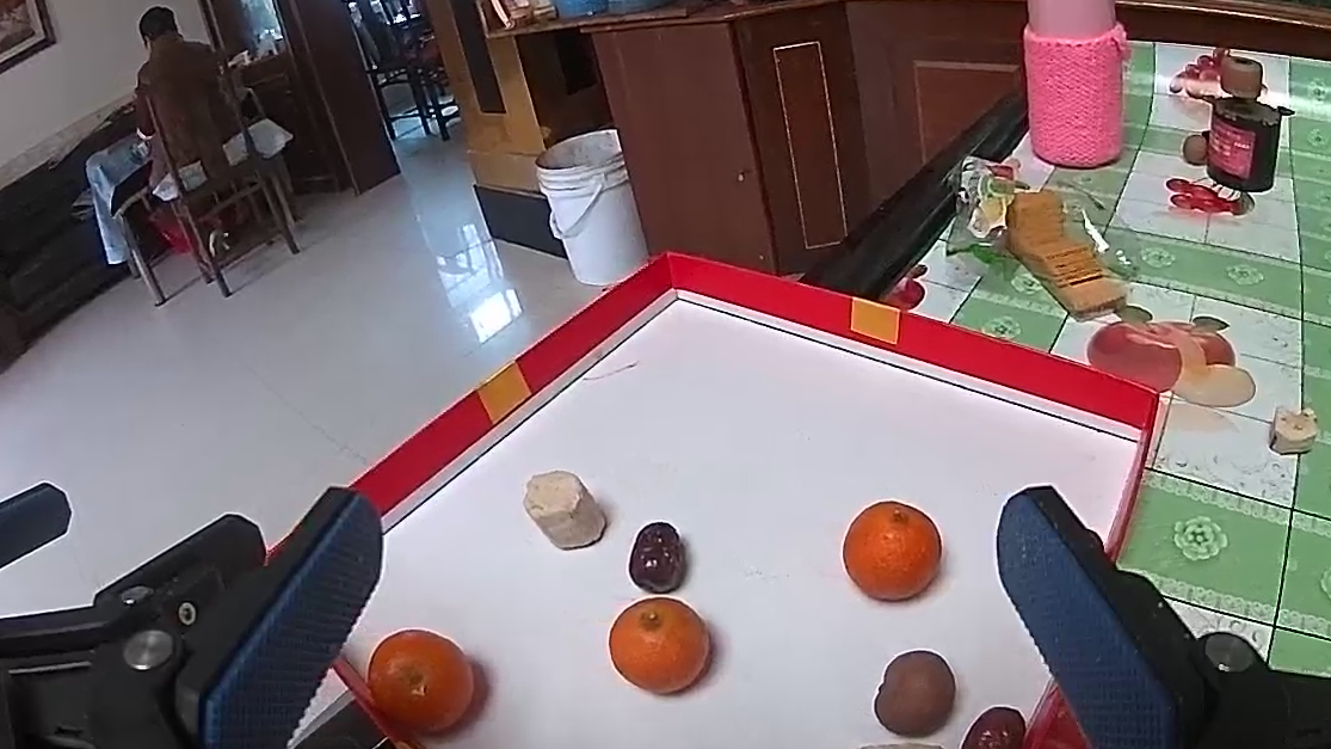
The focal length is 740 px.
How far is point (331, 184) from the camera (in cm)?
357.6
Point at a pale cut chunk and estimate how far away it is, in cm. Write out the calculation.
Pixel: (565, 509)
Edge pixels: (536, 476), (593, 543)
Span in the image = sqrt((593 - 536)^2 + (543 - 476)^2) = 88 px
Real span: about 3.3 cm
Distance = focal length * real span / span in the image = 740 * 3.3 / 88 = 27.8 cm
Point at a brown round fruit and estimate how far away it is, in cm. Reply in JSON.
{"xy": [913, 692], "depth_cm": 17.8}
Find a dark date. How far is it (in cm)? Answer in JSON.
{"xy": [657, 557], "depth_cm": 24.1}
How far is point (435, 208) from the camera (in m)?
2.95
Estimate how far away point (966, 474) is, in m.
0.27
